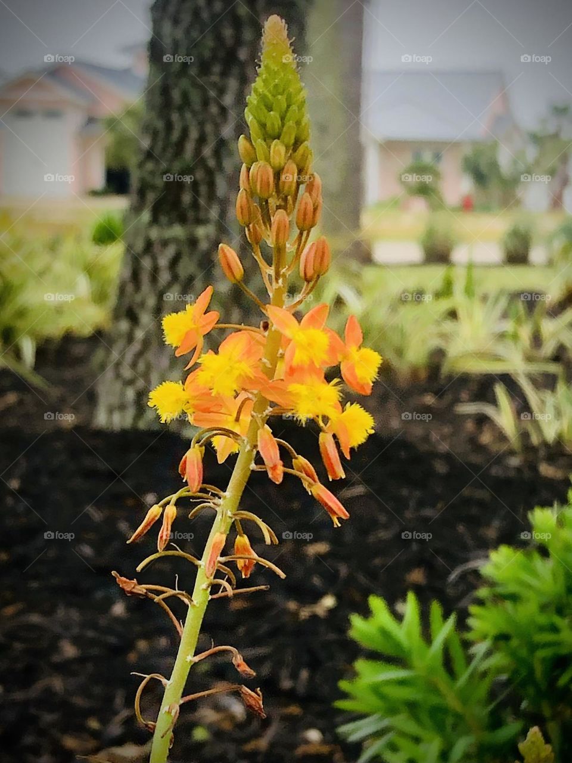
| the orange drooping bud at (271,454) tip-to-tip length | 0.014 m. |
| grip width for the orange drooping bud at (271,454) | 0.004 m. |
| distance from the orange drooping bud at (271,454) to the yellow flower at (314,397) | 0.017 m. |
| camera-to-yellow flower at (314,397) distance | 0.268 m. |
